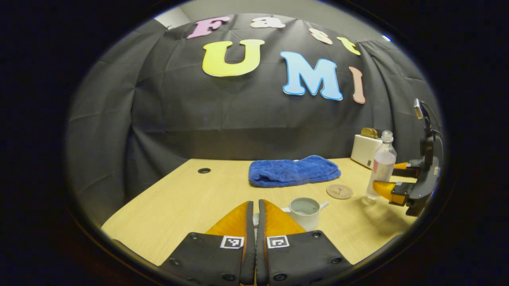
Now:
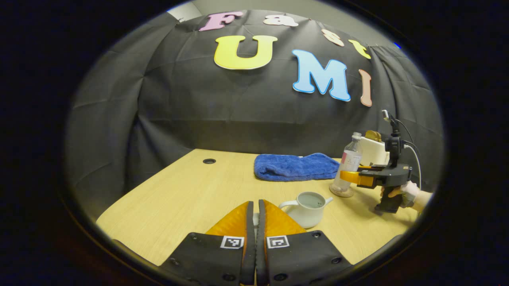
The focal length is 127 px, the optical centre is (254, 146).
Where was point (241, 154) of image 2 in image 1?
[236, 162]
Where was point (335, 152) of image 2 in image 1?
[331, 153]
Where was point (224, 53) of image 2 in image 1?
[211, 60]
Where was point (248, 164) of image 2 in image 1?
[243, 171]
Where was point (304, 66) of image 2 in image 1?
[293, 68]
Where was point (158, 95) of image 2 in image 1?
[150, 106]
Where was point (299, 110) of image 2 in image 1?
[291, 113]
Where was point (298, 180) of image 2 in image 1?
[293, 185]
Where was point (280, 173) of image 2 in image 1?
[275, 179]
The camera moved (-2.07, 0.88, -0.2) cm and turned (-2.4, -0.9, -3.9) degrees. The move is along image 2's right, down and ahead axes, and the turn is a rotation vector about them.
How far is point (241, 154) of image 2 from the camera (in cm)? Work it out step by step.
Same point in image 1: (236, 162)
Lens distortion: small
With the camera's turn undone = (236, 162) rotated by (2.4, 0.9, 3.9) degrees = (237, 155)
Shift in x = 237 - 241 = -4 px, too small to triangulate
Depth by eye ≈ 64.8 cm
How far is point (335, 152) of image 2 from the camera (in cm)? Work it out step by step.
Same point in image 1: (331, 153)
Lens distortion: too large to triangulate
Depth by eye ≈ 67.2 cm
